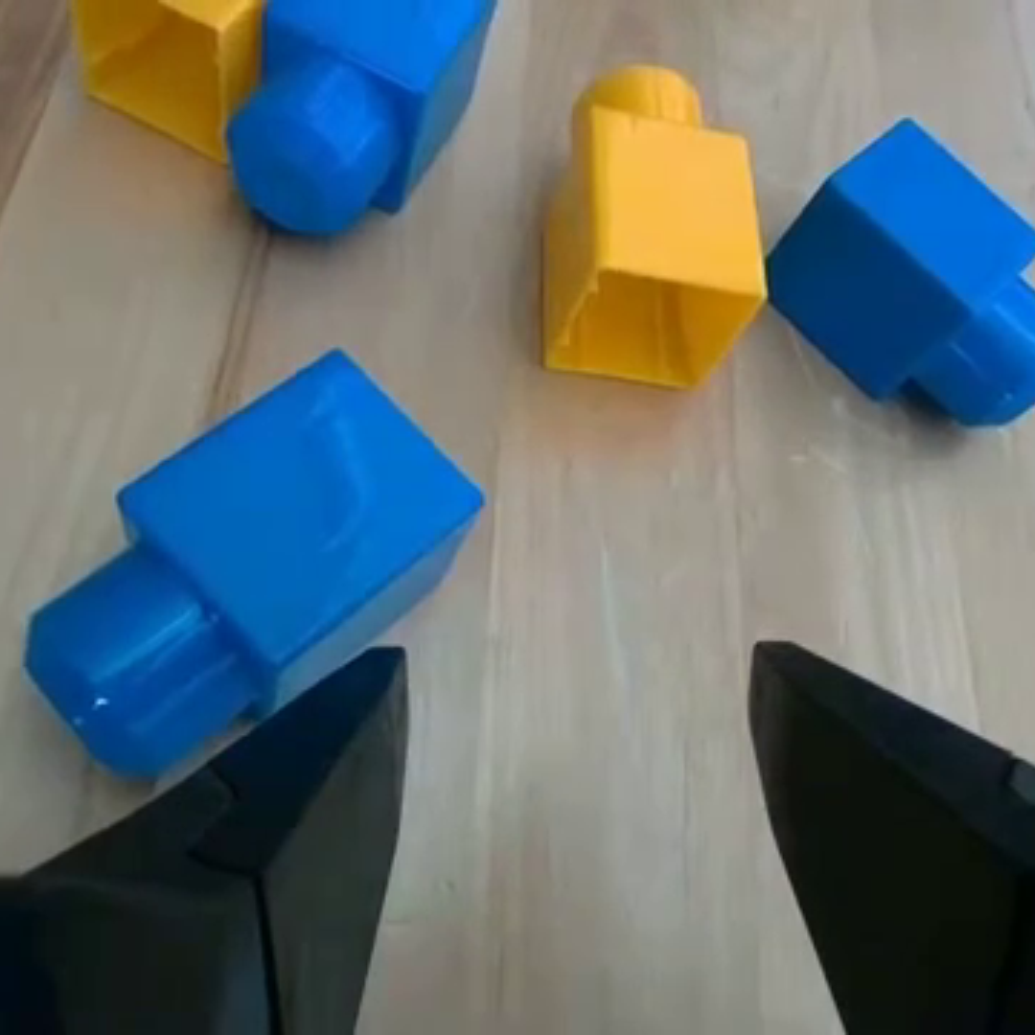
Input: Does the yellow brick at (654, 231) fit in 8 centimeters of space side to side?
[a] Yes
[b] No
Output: a
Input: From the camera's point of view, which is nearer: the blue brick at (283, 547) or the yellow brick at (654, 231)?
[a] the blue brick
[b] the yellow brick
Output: a
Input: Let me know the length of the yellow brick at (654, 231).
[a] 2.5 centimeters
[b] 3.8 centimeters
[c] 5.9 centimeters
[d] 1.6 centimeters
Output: c
